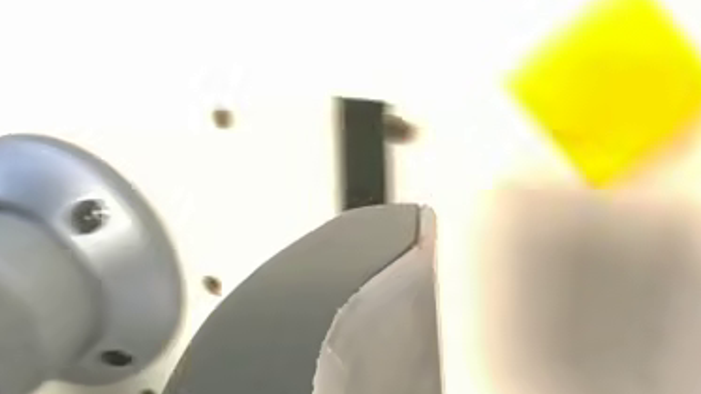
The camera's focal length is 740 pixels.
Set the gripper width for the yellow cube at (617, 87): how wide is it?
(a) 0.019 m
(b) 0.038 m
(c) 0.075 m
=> (b) 0.038 m
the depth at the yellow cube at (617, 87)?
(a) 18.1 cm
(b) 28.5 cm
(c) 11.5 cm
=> (a) 18.1 cm
